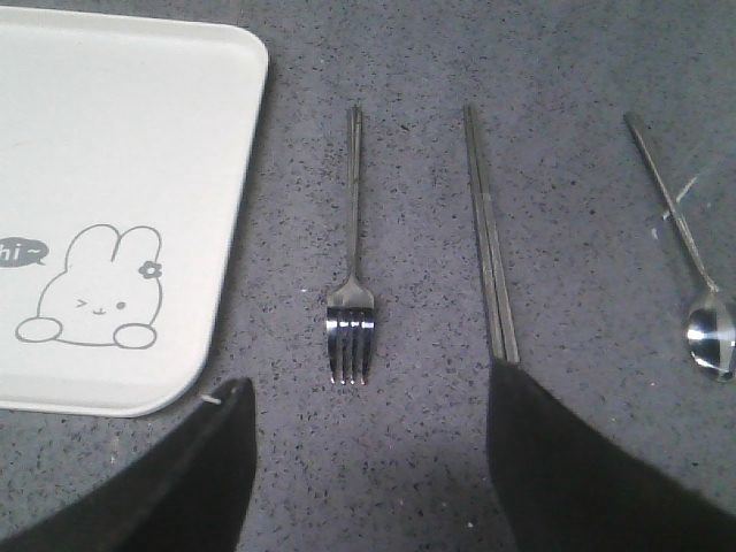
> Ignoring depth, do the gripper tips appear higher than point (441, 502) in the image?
yes
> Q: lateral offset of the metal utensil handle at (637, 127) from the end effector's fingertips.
6.8 inches right
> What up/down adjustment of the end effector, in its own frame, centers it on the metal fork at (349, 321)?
2.3 inches down
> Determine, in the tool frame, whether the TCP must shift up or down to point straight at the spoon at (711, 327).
down
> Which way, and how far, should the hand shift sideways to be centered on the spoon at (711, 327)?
6.9 inches right
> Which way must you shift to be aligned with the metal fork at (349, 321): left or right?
left
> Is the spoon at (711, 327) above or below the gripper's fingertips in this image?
above
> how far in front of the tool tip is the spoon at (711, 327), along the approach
roughly 6.6 inches
